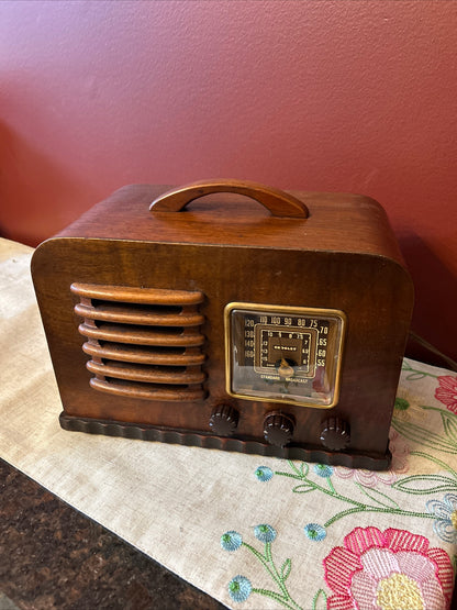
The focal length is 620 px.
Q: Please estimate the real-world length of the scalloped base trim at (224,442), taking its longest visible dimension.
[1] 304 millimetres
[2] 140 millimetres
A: 1
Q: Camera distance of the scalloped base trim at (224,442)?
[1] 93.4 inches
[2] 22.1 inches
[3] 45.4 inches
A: 2
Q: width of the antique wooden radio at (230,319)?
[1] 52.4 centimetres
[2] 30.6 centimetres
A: 2
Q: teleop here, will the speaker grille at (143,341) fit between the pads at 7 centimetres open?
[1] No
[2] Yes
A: 1
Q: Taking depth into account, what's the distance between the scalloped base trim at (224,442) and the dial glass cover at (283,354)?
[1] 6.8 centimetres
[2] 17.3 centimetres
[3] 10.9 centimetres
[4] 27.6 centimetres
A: 3
